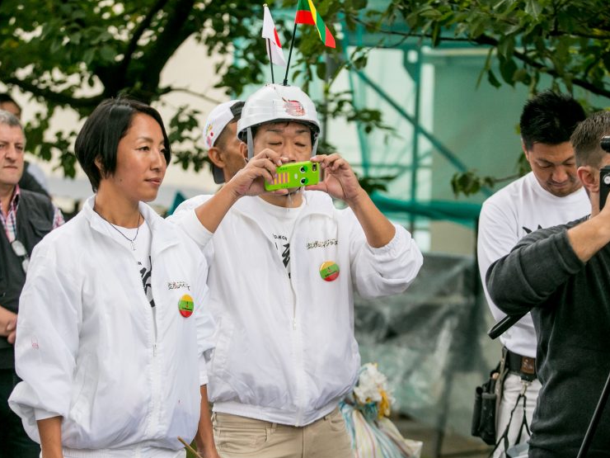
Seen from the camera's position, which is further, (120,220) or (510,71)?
(510,71)

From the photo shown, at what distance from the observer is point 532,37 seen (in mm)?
4804

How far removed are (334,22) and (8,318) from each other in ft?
7.21

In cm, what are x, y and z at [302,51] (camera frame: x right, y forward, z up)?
(-1, 566, 95)

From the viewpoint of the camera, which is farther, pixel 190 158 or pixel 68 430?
pixel 190 158

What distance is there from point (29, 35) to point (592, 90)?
16.4ft

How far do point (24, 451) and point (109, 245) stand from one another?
6.59 feet

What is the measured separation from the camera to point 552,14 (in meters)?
4.62

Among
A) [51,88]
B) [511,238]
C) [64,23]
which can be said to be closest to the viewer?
[511,238]

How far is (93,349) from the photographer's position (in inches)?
128

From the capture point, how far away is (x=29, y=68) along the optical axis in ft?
29.3

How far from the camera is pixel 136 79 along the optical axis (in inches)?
280

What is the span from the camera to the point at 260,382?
3.65m

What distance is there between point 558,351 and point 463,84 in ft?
16.6

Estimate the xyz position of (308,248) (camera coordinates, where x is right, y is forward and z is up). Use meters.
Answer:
(0.01, 3.82, -0.07)

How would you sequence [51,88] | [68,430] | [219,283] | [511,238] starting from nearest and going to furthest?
[68,430] < [219,283] < [511,238] < [51,88]

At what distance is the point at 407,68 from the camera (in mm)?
8163

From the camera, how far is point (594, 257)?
315 centimetres

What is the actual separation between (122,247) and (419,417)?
516 centimetres

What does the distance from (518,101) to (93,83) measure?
3067mm

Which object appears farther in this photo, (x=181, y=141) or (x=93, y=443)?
(x=181, y=141)

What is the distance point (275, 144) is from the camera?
3781 mm

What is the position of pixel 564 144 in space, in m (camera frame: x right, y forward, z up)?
(1.07, 4.39, 0.35)
